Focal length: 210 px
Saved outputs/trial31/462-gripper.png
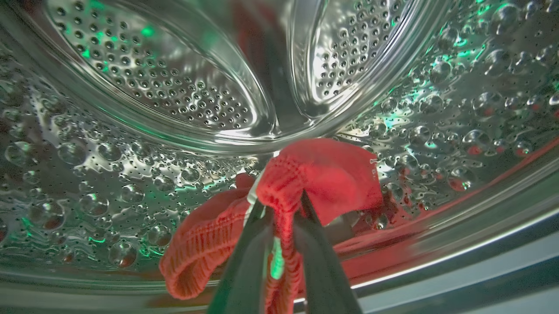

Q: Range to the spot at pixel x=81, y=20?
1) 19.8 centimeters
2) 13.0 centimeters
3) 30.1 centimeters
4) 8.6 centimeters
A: 1)
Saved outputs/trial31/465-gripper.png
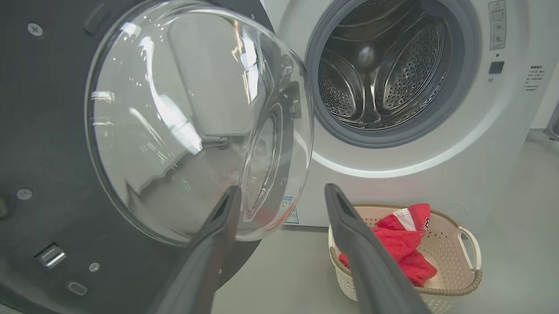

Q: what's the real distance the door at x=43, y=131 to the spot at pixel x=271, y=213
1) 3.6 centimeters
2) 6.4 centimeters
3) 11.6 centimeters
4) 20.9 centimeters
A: 4)
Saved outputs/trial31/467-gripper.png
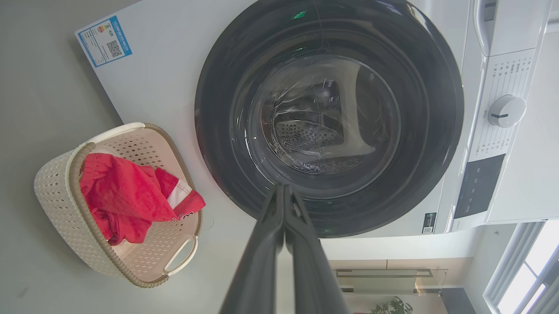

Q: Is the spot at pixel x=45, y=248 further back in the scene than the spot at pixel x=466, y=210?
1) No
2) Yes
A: 1)
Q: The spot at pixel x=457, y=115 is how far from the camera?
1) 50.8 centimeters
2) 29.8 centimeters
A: 2)
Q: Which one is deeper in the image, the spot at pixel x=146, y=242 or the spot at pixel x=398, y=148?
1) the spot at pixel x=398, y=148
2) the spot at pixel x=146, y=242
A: 2)
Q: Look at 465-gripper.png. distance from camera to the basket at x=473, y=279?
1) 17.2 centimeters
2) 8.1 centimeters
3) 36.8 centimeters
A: 3)
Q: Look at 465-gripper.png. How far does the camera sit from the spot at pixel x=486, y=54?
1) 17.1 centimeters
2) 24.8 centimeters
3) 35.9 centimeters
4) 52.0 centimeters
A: 3)
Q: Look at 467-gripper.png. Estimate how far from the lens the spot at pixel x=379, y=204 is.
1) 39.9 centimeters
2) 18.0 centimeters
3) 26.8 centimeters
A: 1)
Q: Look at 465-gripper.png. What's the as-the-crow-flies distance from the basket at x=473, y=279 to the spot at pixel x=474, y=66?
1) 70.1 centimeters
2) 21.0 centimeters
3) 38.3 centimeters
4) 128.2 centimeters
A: 3)
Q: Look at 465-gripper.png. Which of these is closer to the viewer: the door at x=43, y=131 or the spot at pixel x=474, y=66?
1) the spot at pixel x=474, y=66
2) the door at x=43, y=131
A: 2)
